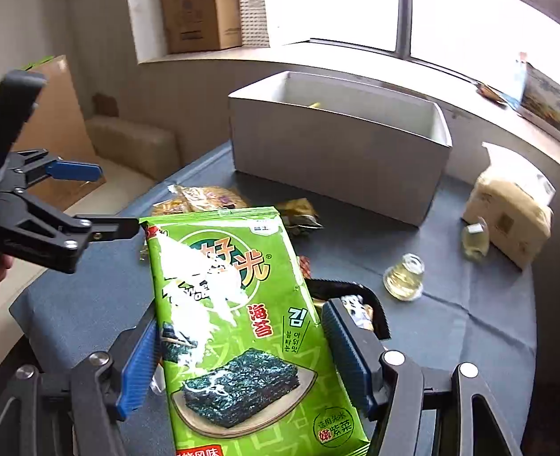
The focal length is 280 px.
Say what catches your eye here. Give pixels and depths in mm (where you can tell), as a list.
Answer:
- blue-clothed table [472, 326]
- green seaweed packet [245, 348]: 96 mm

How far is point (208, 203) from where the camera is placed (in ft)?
0.979

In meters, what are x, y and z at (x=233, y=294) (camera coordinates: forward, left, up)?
(0.109, 0.019, -0.027)

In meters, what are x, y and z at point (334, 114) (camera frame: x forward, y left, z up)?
(0.294, -0.066, 0.130)

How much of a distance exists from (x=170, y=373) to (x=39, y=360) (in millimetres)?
240

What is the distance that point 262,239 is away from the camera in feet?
0.424

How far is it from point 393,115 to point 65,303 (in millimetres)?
566

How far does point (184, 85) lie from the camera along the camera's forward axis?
67.8 centimetres

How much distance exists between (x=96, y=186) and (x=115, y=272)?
2.369ft

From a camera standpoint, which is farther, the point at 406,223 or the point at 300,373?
the point at 406,223

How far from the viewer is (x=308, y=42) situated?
0.922 metres

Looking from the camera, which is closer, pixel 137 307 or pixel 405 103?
pixel 137 307

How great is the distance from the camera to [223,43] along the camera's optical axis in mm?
709

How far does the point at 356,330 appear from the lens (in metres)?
0.092

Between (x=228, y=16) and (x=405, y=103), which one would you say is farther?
(x=228, y=16)

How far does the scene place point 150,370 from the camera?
80 mm

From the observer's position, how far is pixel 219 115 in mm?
683

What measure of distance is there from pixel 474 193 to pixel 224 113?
60.3 cm
